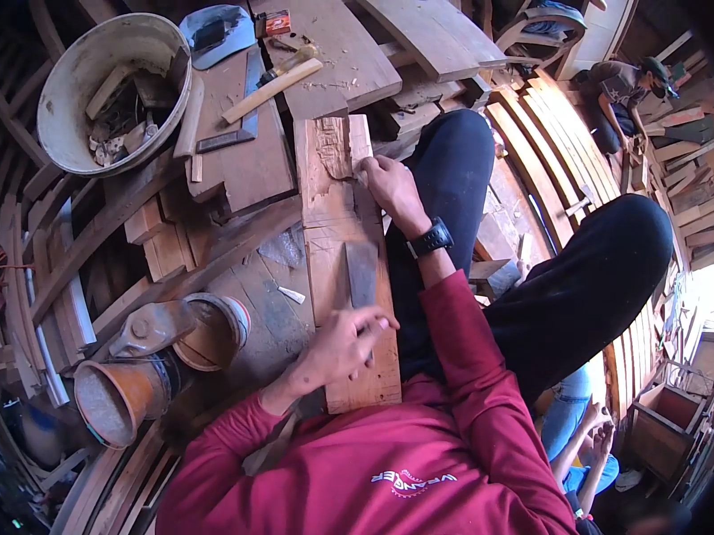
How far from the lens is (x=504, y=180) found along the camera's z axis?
3.694 feet

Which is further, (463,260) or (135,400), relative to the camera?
(135,400)

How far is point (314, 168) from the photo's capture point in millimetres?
401

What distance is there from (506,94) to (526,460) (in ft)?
4.647

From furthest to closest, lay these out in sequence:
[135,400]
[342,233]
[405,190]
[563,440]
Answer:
[135,400], [563,440], [342,233], [405,190]

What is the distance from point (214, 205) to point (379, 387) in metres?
0.512

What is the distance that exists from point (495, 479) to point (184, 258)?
0.714 meters

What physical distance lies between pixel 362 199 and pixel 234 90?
33.8 centimetres

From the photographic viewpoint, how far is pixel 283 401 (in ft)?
1.011

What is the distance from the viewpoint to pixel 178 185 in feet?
1.610

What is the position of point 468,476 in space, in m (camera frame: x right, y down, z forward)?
(0.123, 0.222, 0.213)

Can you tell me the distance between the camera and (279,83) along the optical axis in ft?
1.300

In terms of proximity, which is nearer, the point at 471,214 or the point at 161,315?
the point at 471,214

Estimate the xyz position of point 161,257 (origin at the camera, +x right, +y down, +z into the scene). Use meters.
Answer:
(-0.475, -0.028, 0.548)

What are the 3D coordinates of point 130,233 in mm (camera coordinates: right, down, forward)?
(-541, -86, 491)

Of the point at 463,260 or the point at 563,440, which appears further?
the point at 563,440

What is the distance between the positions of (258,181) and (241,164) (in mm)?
49

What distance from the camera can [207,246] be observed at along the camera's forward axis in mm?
573

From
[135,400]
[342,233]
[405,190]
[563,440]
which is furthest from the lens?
[135,400]

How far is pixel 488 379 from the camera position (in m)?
0.317

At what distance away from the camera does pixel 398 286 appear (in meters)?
0.411

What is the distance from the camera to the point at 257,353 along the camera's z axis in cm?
105.2

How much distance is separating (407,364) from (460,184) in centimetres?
28.4
